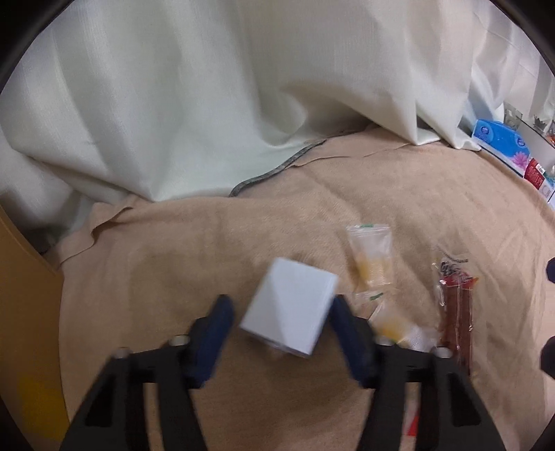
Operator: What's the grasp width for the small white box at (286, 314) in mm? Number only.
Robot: 37
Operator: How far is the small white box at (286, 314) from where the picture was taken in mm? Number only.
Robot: 100
